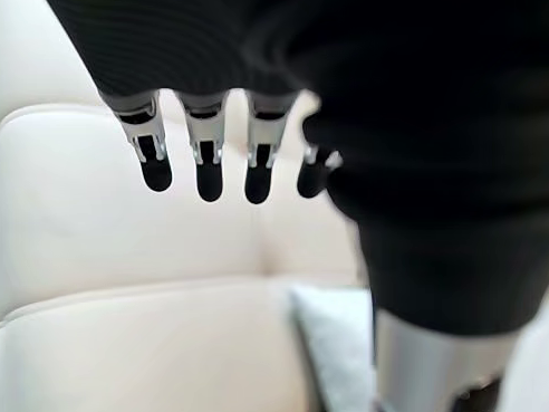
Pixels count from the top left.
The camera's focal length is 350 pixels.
1. How far does the camera sit from the spot at pixel <276, 402> (cm)? Round it.
The spot at pixel <276, 402> has a depth from the camera of 36 cm.
2. At what distance from the camera does the spot at pixel <205, 6> appear (cm)? Round it.
The spot at pixel <205, 6> sits 6 cm from the camera.
3. Quick one: depth of the spot at pixel <75, 45> (cm)? Round it.
In this image, the depth of the spot at pixel <75, 45> is roughly 8 cm.
4. If I'm looking through this camera, how far away is the spot at pixel <175, 57> (cm)? Round it.
The depth at the spot at pixel <175, 57> is 8 cm.
5. What is the depth value of the spot at pixel <517, 334> (cm)? Round it.
The range from the camera to the spot at pixel <517, 334> is 6 cm.
6. How far does the spot at pixel <134, 15> lie from the point of view of this shot (cm)? Round it.
The range from the camera to the spot at pixel <134, 15> is 7 cm.
7. Give me the depth of the spot at pixel <302, 181>. (Unit: cm) Round it.
The spot at pixel <302, 181> is at a depth of 16 cm.
